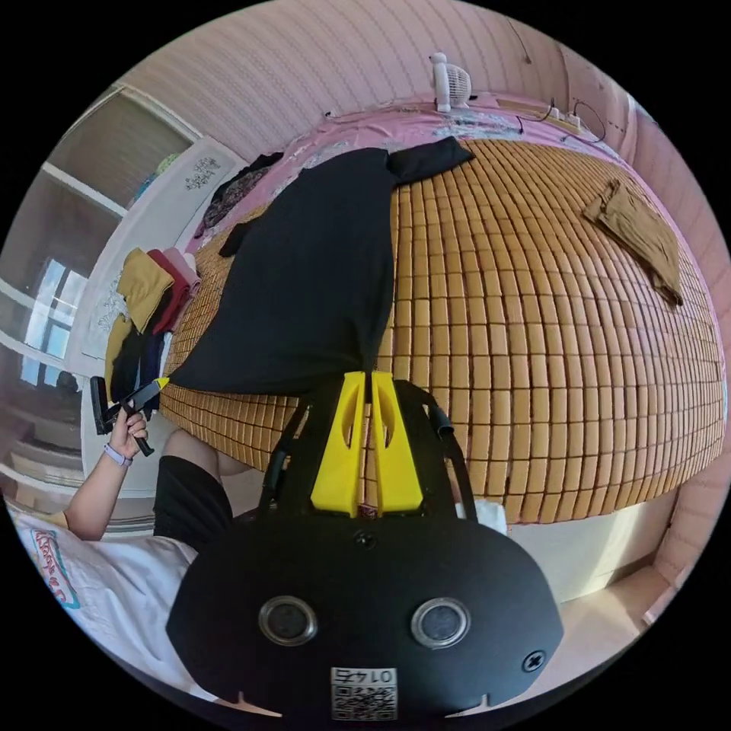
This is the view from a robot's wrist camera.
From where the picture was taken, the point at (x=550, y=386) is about 196 millimetres away.
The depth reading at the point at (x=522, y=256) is 236 millimetres.
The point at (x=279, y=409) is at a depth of 339 millimetres.
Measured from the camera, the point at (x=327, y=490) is 61 millimetres away.
